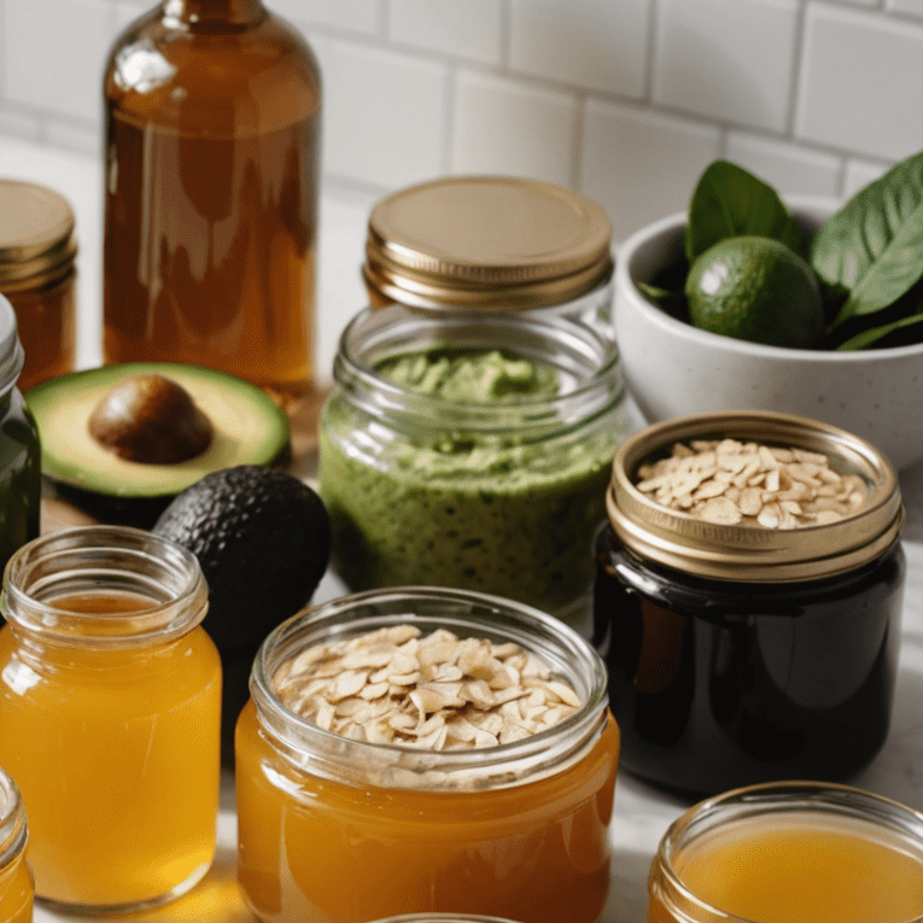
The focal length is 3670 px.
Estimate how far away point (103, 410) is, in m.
1.171
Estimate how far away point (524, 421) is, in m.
1.123
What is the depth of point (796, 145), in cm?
130.0
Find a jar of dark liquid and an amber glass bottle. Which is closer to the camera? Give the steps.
Jar of dark liquid: pixel (751, 603), depth ≈ 103.8 cm
Amber glass bottle: pixel (212, 158), depth ≈ 121.0 cm
Depths: 103.8 < 121.0
Closer to the camera: jar of dark liquid
